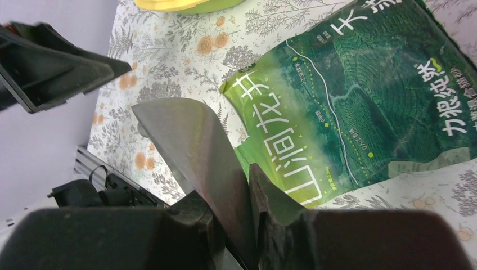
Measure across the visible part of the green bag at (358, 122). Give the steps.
Real size ≈ 19.4 cm
Opposite edges: (327, 18), (376, 181)
Size in the image = √((376 − 327)² + (181 − 18)²) = 170 px
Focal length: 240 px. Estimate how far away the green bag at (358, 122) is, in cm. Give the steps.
Distance from the camera = focal length × real size ÷ size in the image = 240 × 19.4 ÷ 170 = 27.4 cm
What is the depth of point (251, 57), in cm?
42.1
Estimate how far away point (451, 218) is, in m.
0.265
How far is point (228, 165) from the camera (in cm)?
12.0
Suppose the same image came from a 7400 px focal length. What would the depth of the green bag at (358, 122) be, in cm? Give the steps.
Distance from the camera = focal length × real size ÷ size in the image = 7400 × 19.4 ÷ 170 = 844.5 cm
